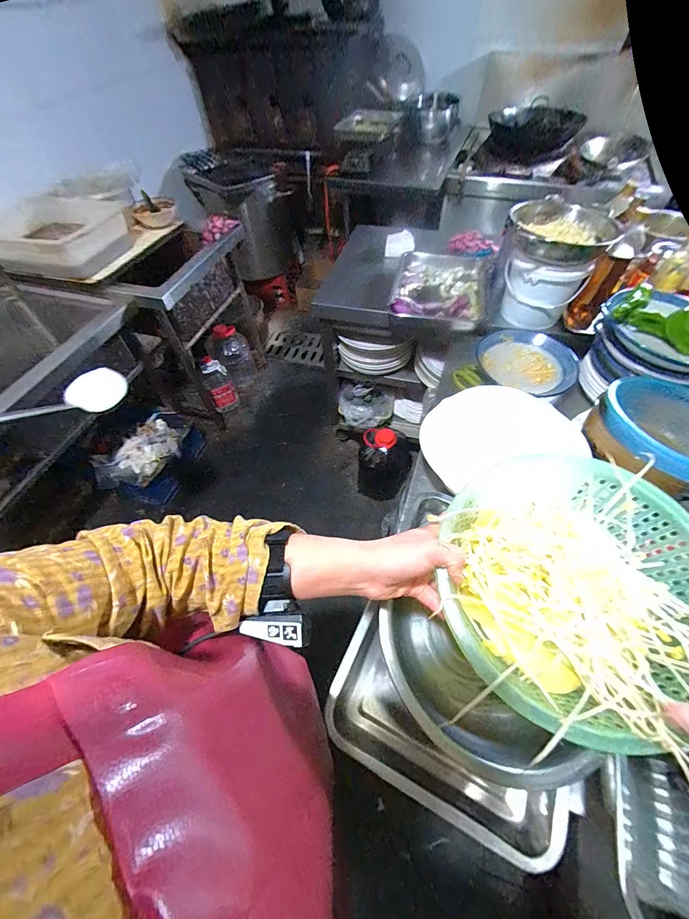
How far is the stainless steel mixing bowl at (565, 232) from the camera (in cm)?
91.7
